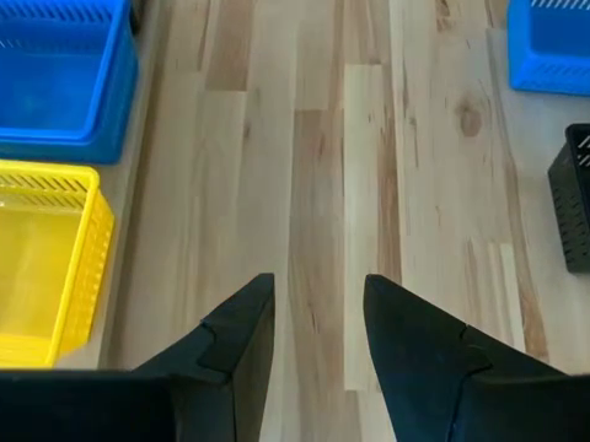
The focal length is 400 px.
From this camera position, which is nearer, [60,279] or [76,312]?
[76,312]

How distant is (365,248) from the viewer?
0.318 m

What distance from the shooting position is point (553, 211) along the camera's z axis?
32.5 cm

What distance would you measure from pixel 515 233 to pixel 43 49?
16.38 inches

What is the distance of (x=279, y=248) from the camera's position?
1.044 ft

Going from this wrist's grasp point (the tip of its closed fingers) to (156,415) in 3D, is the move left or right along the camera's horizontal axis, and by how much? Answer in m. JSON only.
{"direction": "left", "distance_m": 0.021}

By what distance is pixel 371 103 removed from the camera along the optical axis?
0.357 meters

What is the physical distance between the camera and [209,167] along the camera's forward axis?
1.116 feet

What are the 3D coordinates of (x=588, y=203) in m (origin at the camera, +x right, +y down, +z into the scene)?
(0.207, -0.013, 0.281)

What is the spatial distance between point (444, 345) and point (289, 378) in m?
0.244

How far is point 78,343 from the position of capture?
0.782 ft

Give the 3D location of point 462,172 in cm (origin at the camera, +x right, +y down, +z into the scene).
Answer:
(14.1, -4.1, 33.6)

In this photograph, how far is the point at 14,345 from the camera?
0.252 metres

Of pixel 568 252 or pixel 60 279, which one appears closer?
pixel 60 279

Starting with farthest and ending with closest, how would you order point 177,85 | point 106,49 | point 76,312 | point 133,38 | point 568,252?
1. point 177,85
2. point 133,38
3. point 568,252
4. point 106,49
5. point 76,312

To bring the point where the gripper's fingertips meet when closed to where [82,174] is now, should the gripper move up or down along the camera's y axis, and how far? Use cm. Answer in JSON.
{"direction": "up", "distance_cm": 4.7}

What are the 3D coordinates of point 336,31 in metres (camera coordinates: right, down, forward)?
(0.039, -0.182, 0.382)

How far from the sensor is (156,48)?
1.170 ft

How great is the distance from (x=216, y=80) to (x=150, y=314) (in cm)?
21.5

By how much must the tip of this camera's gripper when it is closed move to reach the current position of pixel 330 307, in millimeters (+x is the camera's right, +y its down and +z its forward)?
(18, 46, 195)

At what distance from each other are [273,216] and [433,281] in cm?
13.6

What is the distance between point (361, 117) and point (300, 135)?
2.25 inches

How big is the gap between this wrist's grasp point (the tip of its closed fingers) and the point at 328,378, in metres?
0.204

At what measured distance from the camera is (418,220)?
32.4 centimetres

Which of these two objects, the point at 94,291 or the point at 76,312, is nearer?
the point at 76,312

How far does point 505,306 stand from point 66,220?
0.337 m

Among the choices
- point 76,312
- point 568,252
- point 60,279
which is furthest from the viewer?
point 568,252
